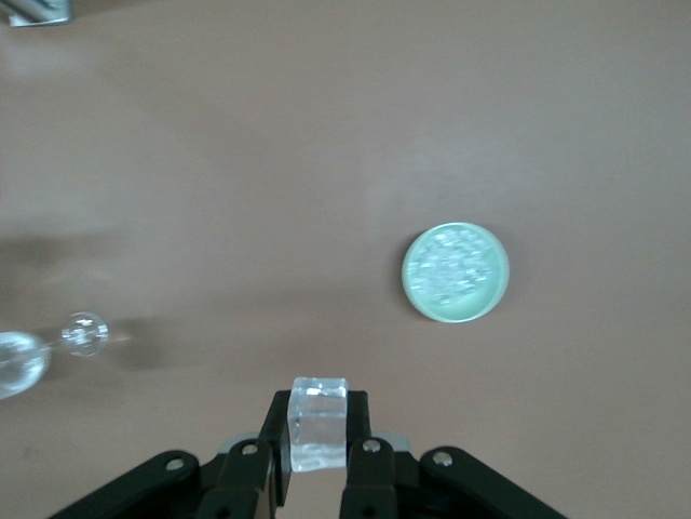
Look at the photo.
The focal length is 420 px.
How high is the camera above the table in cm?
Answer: Approximately 61.3 cm.
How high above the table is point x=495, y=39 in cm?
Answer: Approximately 0.0 cm.
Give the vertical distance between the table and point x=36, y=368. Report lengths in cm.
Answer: Approximately 12.8 cm.
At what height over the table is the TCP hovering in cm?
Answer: Approximately 45.6 cm.
